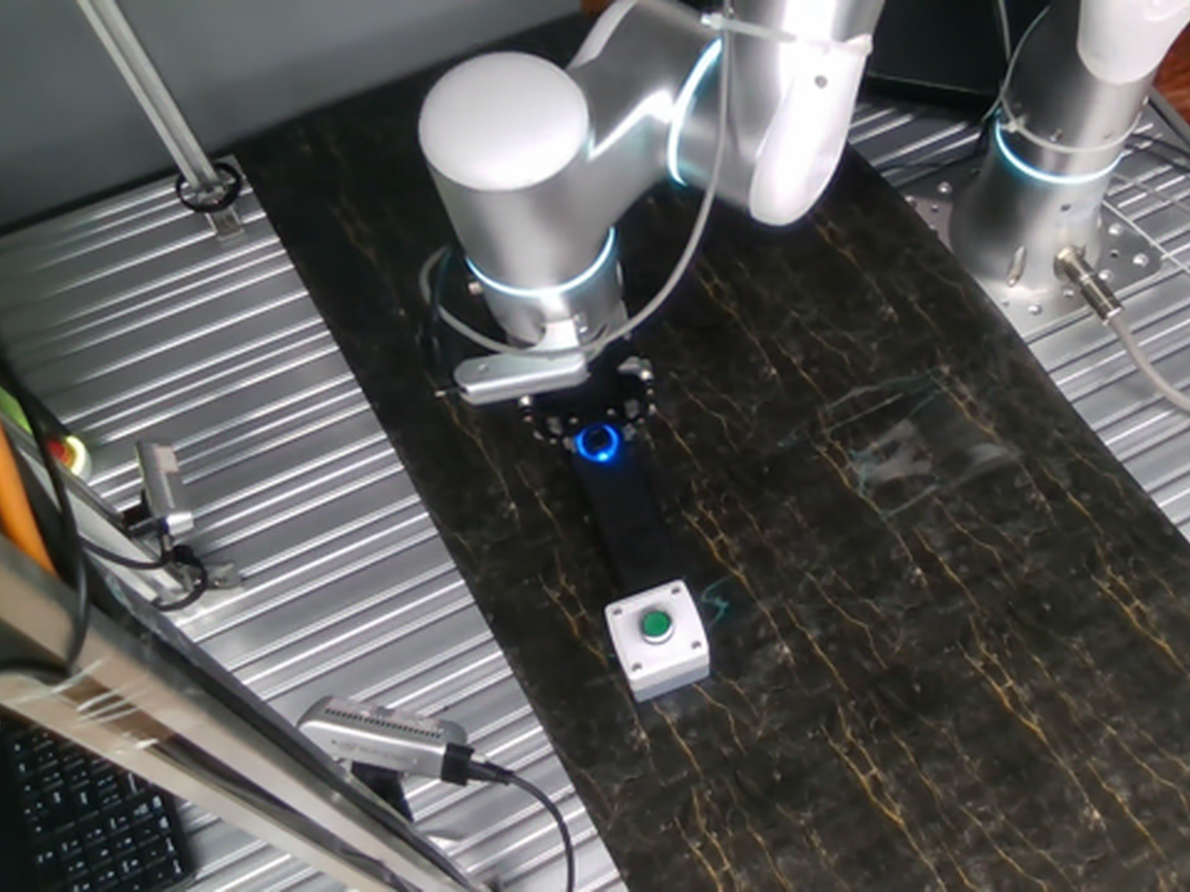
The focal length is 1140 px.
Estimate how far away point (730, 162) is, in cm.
69.7
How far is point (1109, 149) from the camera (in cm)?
105.7
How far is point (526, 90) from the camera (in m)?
0.62
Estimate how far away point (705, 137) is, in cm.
69.6
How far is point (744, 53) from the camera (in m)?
0.68
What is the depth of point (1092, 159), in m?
1.06
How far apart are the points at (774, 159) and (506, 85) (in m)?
0.16
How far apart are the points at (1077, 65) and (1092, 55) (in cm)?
2.0
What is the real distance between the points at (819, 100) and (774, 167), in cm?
4.7
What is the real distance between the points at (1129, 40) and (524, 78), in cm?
54.0
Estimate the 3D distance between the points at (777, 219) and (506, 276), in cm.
17.6
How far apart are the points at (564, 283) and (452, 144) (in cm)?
14.2
